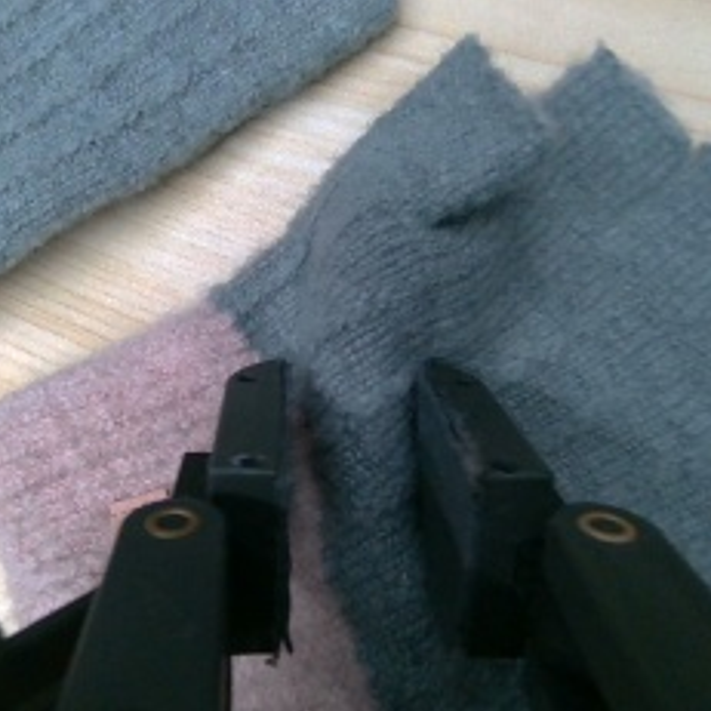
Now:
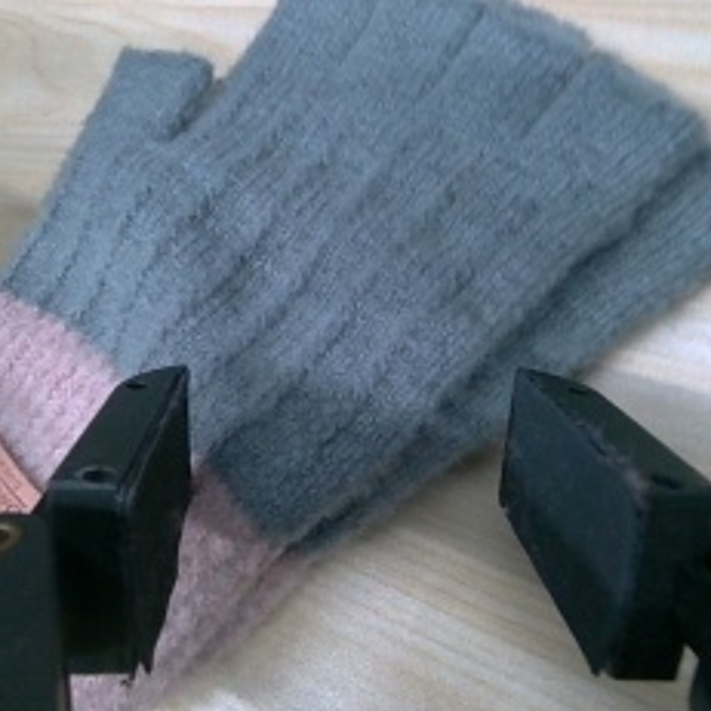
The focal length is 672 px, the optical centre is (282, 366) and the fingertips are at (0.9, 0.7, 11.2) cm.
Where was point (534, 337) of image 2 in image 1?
[185, 98]
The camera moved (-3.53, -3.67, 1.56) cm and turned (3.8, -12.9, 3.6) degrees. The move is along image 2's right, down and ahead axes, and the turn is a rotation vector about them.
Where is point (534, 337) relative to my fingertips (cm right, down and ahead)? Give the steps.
Match in image 1: (185, 98)
Lens distortion: small
With the camera's turn undone = (185, 98) rotated by (-3.8, 12.9, -3.6) degrees = (323, 152)
Shift in x = 323 - 534 = -211 px
Pixels from centre = 323 - 282 = 41 px
Depth = (focal length * move right - pixels from centre * move ahead) / shift = (672 * (-3.53) - 41 * 1.56) / (-211) = (-2372.16 - 63.96) / (-211) = -2436.12 / (-211) = 11.5 cm
Right of the camera = (x - centre x) * depth / focal length = (534 - 282) * 11.5 / 672 = 4.3 cm
Down from the camera = (y - centre y) * depth / focal length = (337 - 366) * 11.5 / 672 = -0.5 cm
From the fingertips = (right, down, depth) - fingertips = (4.3, -0.5, 11.5) - (0.9, 0.7, 11.2) = (3.4, -1.2, 0.3) cm
Between the fingers? maybe
